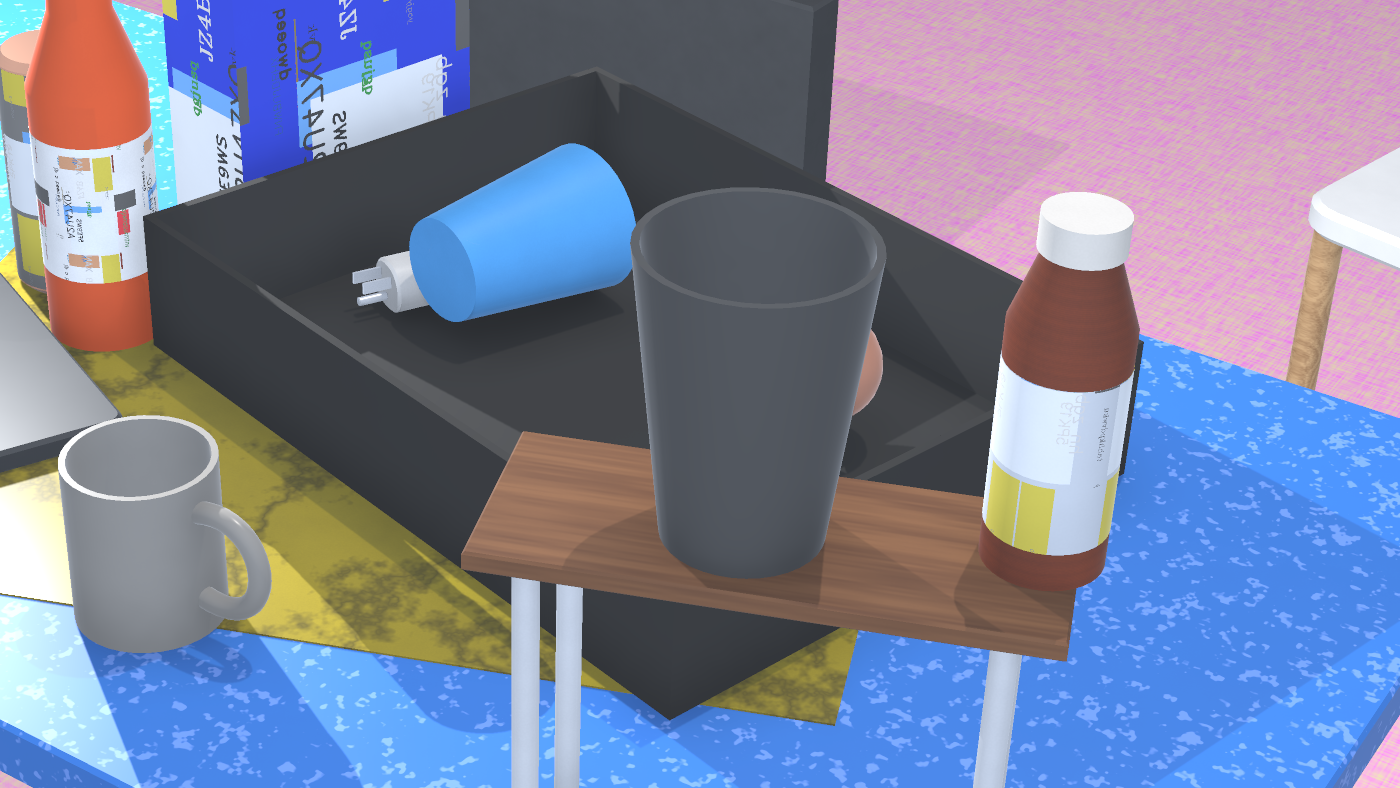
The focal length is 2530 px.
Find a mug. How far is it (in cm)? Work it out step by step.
Position in the image: (152, 542)
Opposite edges: (152, 415), (178, 647)
Span in pixels = sqrt((178 - 152)^2 + (647 - 415)^2) = 233 px
Actual span: about 10.2 cm
Distance from the camera = focal length * actual span / span in pixels = 2530 * 10.2 / 233 = 110.8 cm
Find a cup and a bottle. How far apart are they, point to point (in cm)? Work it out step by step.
Cup: at (751, 369), depth: about 80.9 cm
Bottle: at (1062, 400), depth: about 82.5 cm
Gap in the image plane: about 10.2 cm
Depth gap = 82.5 - 80.9 = 1.6 cm
Distance = sqrt(gap in the image plane^2 + depth gap^2) = sqrt(10.2^2 + 1.6^2) = 10.3 cm
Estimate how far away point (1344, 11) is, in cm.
384.9
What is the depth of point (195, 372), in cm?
128.4
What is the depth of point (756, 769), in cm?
104.0
